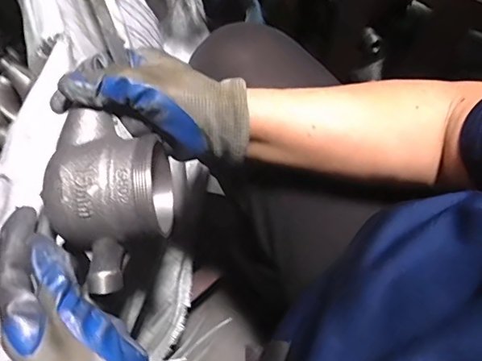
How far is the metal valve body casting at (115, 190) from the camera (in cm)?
32.6
